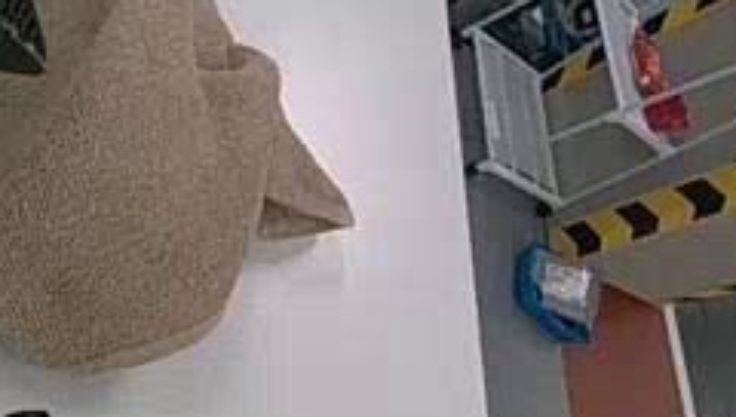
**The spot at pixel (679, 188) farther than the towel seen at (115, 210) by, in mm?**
1819 millimetres.

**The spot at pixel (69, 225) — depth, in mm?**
238 millimetres.

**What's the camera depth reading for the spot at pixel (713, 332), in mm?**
3166 millimetres.

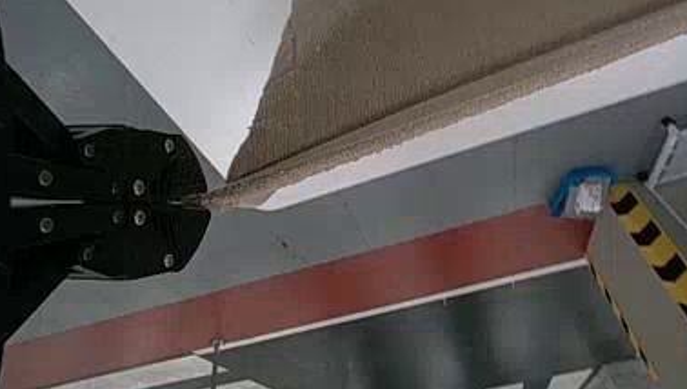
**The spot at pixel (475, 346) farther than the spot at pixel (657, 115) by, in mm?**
2267 millimetres.

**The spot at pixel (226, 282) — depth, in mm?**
2411 millimetres.

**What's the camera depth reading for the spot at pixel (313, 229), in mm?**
2092 millimetres.

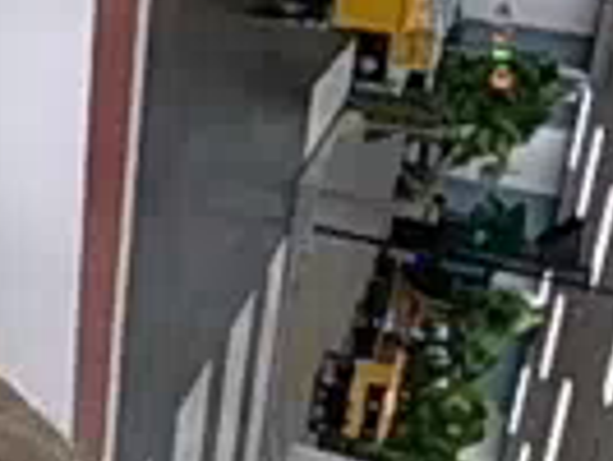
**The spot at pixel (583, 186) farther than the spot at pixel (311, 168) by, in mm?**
5359 millimetres.

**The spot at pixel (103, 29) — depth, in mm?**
2830 millimetres.

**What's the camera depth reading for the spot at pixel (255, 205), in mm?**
5550 millimetres.

